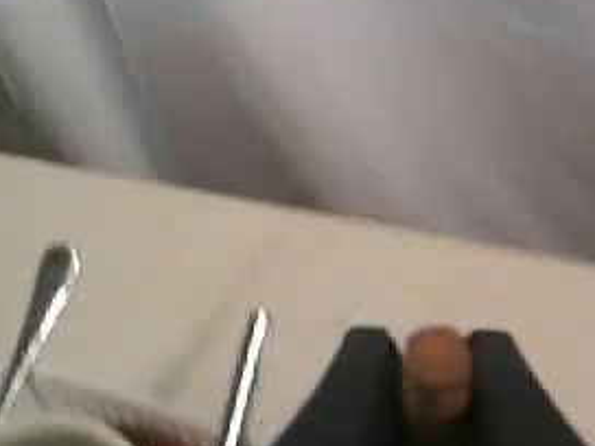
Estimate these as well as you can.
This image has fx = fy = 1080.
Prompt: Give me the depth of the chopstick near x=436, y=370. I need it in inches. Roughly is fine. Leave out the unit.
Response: 4

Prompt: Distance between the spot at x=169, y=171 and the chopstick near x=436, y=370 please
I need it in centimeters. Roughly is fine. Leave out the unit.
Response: 115

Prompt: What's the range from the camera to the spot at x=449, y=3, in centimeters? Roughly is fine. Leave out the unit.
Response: 88

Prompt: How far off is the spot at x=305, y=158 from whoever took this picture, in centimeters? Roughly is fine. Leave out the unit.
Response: 108

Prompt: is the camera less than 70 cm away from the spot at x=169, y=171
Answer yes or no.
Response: No.

